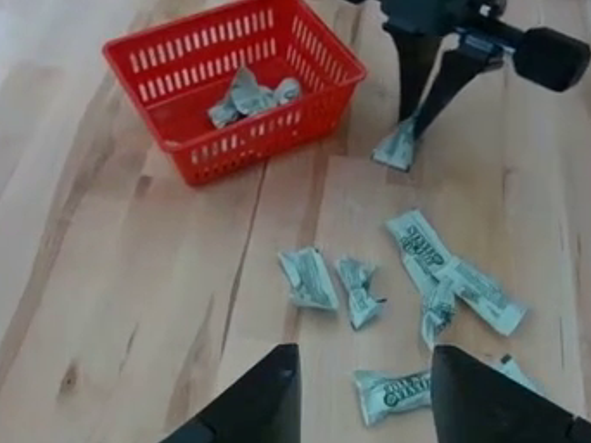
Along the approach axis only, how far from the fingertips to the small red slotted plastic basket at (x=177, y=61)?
0.350m

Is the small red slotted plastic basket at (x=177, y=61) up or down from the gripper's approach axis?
Up

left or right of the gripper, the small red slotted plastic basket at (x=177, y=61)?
Left

